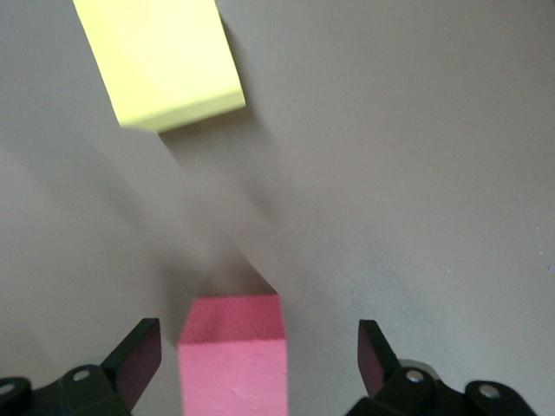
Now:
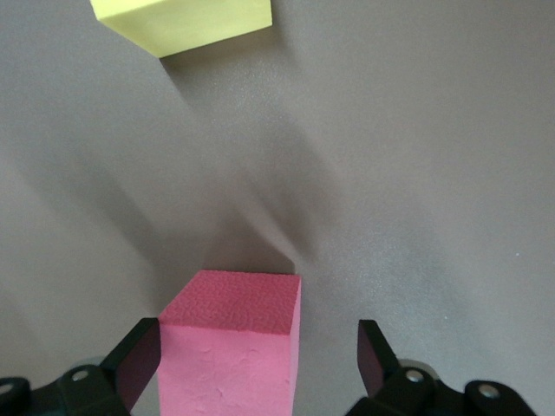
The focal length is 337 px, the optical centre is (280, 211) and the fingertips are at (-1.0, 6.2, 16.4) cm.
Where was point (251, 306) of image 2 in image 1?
[250, 322]
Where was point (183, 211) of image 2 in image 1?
[179, 251]
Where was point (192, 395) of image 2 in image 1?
[211, 398]
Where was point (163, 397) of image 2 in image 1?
[186, 402]
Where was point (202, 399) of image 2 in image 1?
[219, 400]
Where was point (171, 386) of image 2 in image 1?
[193, 392]
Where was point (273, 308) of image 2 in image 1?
[267, 321]
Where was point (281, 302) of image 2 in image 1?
[271, 316]
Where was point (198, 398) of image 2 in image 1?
[216, 399]
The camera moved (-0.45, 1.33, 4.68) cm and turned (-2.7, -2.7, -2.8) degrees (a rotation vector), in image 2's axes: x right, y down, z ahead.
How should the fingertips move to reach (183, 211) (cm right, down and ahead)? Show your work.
Match in image 1: (179, 251)
Lens distortion: small
Without the rotation = (179, 251) rotated by (2.7, 2.7, 2.8) degrees = (195, 230)
Disparity in y = 230 - 211 = 19 px
Pixels from centre = 230 - 211 = 19 px
Depth = (focal length * move down - pixels from centre * move ahead) / disparity = (337 * 1.33 - 19 * 4.68) / 19 = (448.21 - 88.92) / 19 = 359.29 / 19 = 18.9 cm
Right of the camera = (x - centre x) * depth / focal length = (183 - 280) * 18.9 / 337 = -5.4 cm
Down from the camera = (y - centre y) * depth / focal length = (211 - 211) * 18.9 / 337 = 0.0 cm
From the fingertips = (right, down, depth) - fingertips = (-5.4, 0.0, 18.9) - (-1.0, 6.2, 16.4) = (-4.4, -6.2, 2.5) cm
Between the fingers? no
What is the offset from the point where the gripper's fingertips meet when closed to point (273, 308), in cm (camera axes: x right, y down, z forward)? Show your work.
Match in image 1: (267, 321)
Lens distortion: small
Without the rotation = (267, 321) rotated by (2.7, 2.7, 2.8) degrees = (278, 303)
Disparity in x = 278 - 273 = 5 px, too small to triangulate
Depth: about 16.0 cm
Right of the camera = (x - centre x) * depth / focal length = (273 - 280) * 16.0 / 337 = -0.3 cm
Down from the camera = (y - centre y) * depth / focal length = (308 - 211) * 16.0 / 337 = 4.6 cm
From the fingertips = (right, down, depth) - fingertips = (-0.3, 4.6, 16.0) - (-1.0, 6.2, 16.4) = (0.7, -1.6, -0.4) cm
Between the fingers? maybe
